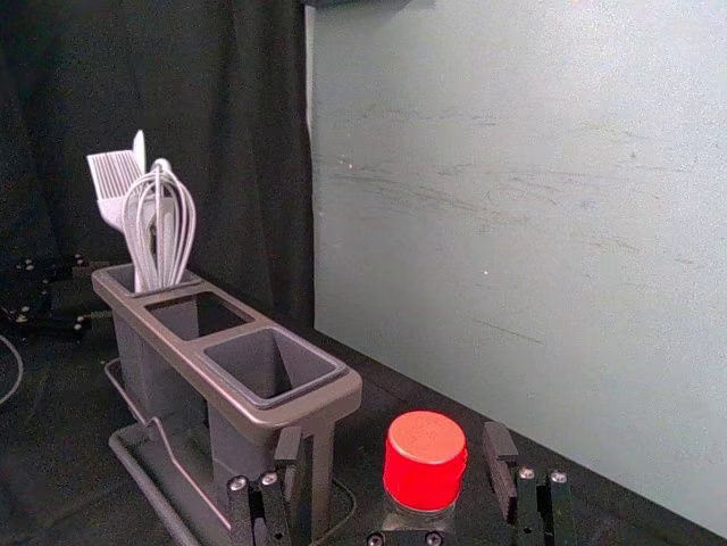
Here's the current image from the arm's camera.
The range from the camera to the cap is 15.3cm.
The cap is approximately 3.0cm in width.
